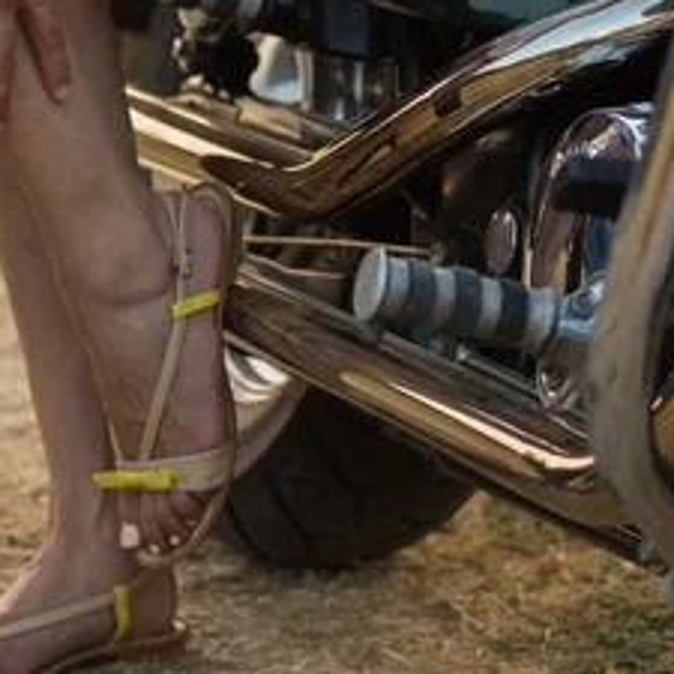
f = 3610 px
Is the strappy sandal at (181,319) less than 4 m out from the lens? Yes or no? Yes.
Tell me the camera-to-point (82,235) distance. Approximately 1.97 m.
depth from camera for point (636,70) The camera is 1.84 m from point (636,70).
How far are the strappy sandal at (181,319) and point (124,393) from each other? That's roughly 0.06 m.
